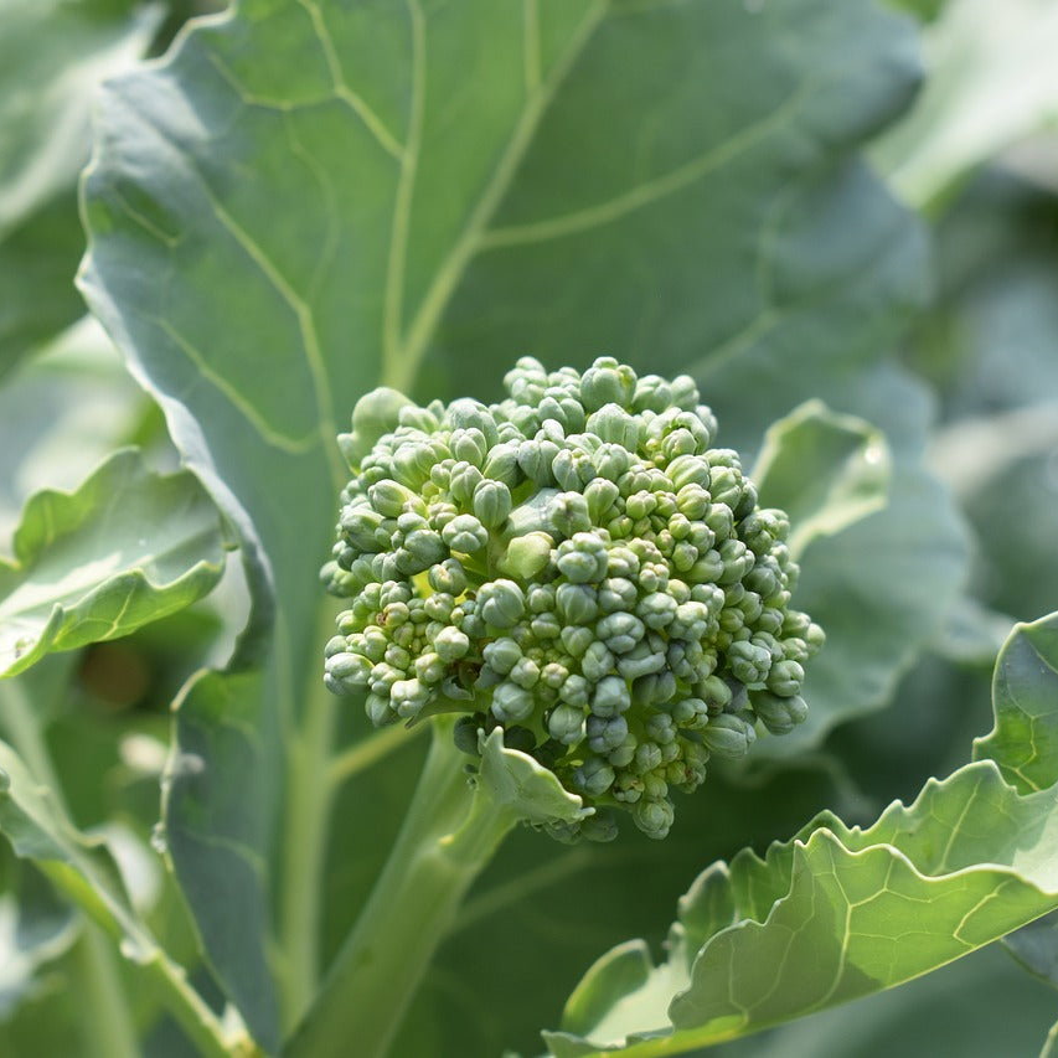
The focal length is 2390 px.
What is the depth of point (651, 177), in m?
0.36
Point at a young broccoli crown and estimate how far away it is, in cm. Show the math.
Pixel: (571, 582)
Edge pixels: (341, 443), (804, 711)
Apparent size = √((804 − 341)² + (711 − 443)²) = 535 px
Actual size ≈ 6.1 cm
Distance from the camera = focal length × actual size ÷ apparent size = 2390 × 6.1 ÷ 535 = 27.3 cm
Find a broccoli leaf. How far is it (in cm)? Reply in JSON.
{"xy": [861, 909], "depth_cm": 27.0}
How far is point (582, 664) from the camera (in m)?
0.27
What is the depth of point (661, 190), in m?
0.36
